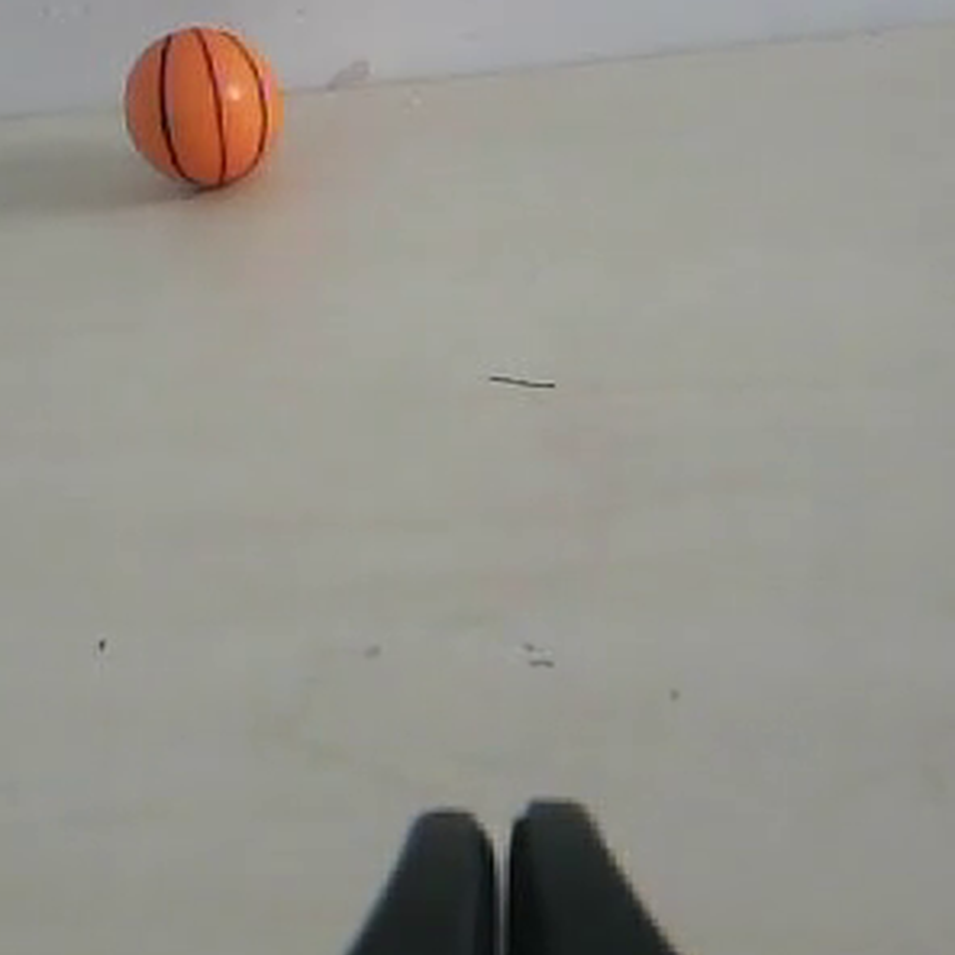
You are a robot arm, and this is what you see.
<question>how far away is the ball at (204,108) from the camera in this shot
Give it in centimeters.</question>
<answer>60.8 centimeters.</answer>
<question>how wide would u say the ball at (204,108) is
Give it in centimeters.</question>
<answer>6.0 centimeters.</answer>
